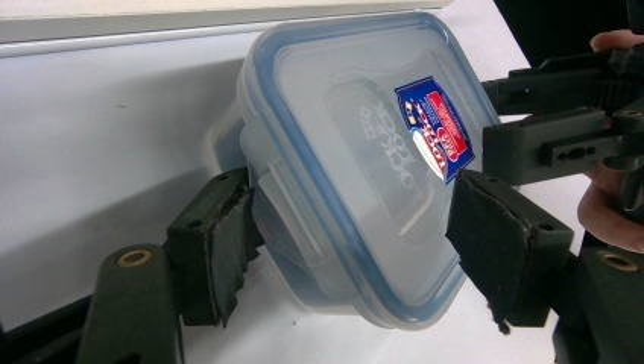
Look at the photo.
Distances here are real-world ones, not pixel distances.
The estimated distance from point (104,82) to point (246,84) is 6.0 centimetres.
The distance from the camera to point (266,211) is 8.9 centimetres.
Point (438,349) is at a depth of 15.7 centimetres.
